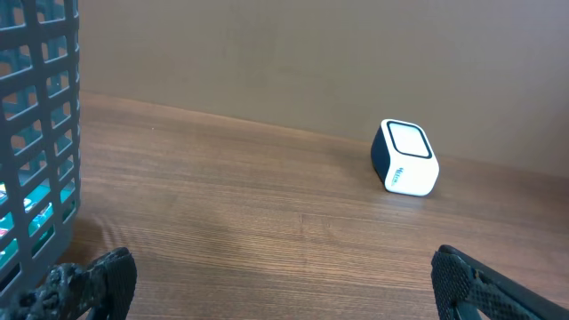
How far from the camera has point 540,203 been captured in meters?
0.568

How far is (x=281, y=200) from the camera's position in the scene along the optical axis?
409 millimetres

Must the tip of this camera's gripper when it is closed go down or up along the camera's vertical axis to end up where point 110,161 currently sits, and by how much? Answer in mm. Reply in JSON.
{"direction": "up", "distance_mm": 33}

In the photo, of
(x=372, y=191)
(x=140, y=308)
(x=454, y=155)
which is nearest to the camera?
(x=140, y=308)

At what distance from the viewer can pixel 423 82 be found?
59.1cm

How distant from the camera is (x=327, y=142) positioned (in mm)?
605

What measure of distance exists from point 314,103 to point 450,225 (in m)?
0.337

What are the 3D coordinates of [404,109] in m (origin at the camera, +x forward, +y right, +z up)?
(0.622, 0.258, 0.111)

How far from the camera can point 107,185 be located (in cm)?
36.2

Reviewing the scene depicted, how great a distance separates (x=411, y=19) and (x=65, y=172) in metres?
0.577

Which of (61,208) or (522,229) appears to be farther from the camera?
(522,229)

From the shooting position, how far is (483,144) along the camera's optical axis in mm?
670

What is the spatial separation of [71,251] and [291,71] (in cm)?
45.4

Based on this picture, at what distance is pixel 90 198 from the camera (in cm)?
33.7

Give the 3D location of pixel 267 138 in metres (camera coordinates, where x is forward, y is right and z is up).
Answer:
(0.569, -0.036, 0.045)

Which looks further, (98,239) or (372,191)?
(372,191)

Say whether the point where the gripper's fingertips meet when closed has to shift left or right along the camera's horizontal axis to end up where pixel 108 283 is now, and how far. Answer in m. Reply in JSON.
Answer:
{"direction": "left", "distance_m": 0.048}

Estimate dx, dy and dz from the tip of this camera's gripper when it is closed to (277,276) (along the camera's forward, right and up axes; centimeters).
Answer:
(20.4, -0.7, -8.6)

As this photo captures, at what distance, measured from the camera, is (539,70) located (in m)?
0.583

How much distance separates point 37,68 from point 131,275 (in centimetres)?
17.3

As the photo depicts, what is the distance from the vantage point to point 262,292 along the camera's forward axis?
0.916 feet

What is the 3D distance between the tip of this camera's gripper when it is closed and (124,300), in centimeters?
4.9

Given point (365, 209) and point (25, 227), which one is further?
point (365, 209)

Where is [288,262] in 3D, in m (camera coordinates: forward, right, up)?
(0.317, 0.003, -0.112)

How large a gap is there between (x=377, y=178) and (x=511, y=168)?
1.391 ft

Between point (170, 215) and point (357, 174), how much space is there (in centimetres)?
32.1

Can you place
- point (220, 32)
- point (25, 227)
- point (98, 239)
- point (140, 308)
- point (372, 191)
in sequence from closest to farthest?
point (25, 227)
point (140, 308)
point (98, 239)
point (372, 191)
point (220, 32)
